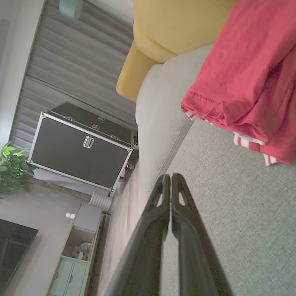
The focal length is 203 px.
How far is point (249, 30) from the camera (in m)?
0.179
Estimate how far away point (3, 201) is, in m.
2.837
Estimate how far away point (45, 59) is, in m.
3.112
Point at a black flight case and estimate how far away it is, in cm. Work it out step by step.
Location: (82, 148)
Edge pixels: (37, 128), (126, 161)
Apparent span = sqrt((126 - 37)^2 + (161 - 128)^2) = 95 px
True span ≈ 115.9 cm
Depth = focal length * true span / apparent span = 203 * 115.9 / 95 = 247.7 cm
